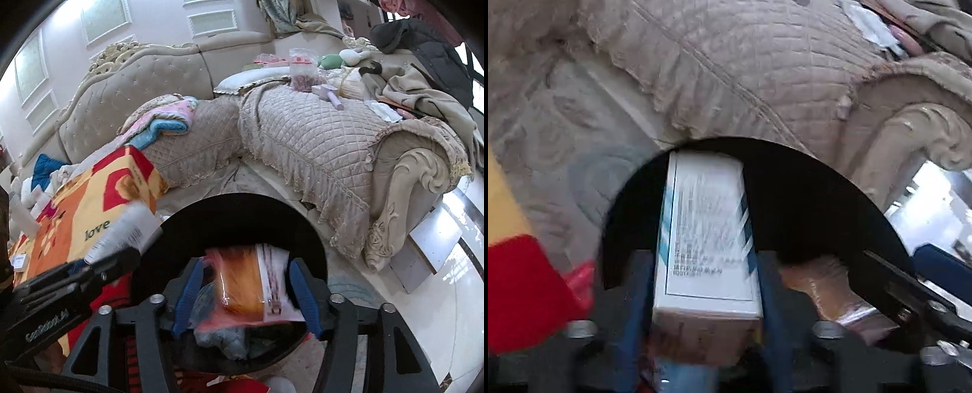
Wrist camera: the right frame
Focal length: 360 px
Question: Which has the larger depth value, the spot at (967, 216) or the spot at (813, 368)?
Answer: The more distant is the spot at (967, 216).

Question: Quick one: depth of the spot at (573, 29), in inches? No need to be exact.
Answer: 38 in or so.

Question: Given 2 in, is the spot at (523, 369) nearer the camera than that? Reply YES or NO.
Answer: NO

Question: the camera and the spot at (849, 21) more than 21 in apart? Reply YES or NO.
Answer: YES

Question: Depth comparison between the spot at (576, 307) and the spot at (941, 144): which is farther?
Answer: The spot at (941, 144) is further away.

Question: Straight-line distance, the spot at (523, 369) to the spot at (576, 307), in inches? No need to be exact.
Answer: Estimated: 3 in.

